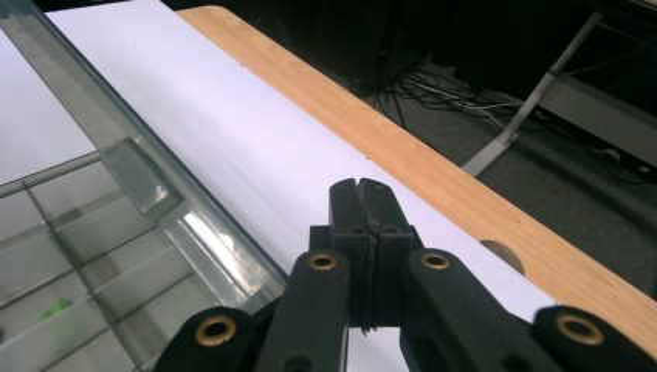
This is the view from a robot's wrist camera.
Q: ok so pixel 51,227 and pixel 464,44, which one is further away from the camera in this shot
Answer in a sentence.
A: Comparing how far pixel 51,227 and pixel 464,44 are from the camera, the farther is pixel 464,44.
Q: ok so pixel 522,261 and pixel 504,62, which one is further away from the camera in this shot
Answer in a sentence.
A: Comparing how far pixel 522,261 and pixel 504,62 are from the camera, the farther is pixel 504,62.
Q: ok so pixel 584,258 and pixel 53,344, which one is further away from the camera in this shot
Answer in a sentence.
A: Comparing how far pixel 584,258 and pixel 53,344 are from the camera, the farther is pixel 584,258.
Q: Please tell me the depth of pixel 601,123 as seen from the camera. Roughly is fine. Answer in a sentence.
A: The camera is separated from pixel 601,123 by 1.28 metres.
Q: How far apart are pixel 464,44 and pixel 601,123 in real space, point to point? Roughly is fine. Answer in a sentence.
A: Pixel 464,44 and pixel 601,123 sit about 0.79 metres from each other.
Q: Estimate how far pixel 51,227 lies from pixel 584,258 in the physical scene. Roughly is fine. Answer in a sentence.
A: From pixel 584,258 to pixel 51,227 it is 0.44 metres.
